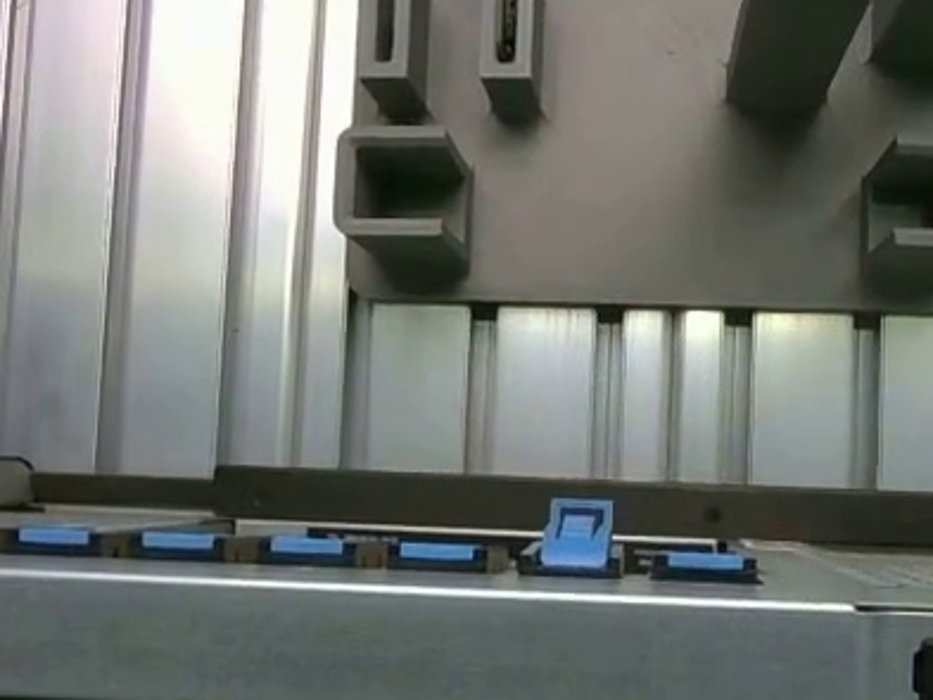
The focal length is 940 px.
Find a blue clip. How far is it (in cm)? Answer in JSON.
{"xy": [578, 535], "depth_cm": 15.5}
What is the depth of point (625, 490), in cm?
27.3
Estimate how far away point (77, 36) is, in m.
0.309
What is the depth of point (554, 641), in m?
0.120
